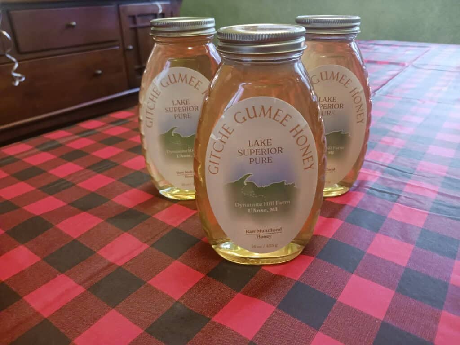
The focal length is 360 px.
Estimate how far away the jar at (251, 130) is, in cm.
22.6
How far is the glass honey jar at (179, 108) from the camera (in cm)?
30.1
